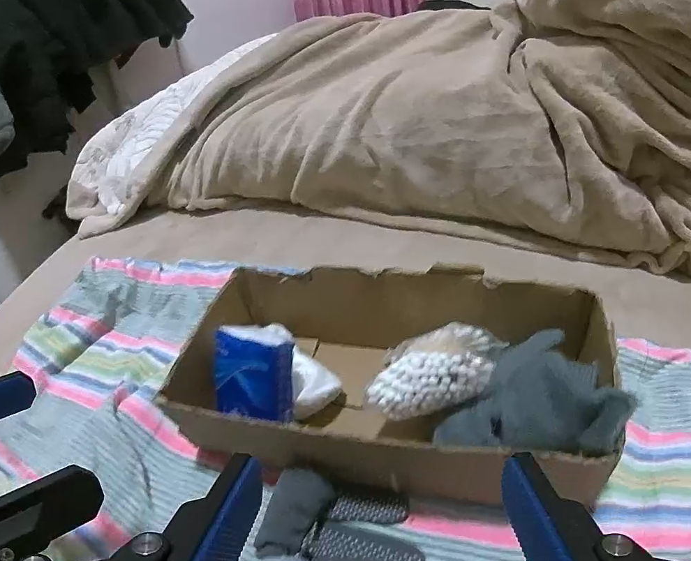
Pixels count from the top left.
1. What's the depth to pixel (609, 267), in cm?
39.3 centimetres
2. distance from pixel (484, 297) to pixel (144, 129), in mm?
696 millimetres
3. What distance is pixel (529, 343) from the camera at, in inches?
9.5 inches
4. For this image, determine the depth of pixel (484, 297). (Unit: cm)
26.3 centimetres
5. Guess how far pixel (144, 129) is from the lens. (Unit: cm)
69.8 centimetres
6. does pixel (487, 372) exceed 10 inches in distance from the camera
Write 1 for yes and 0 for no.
0
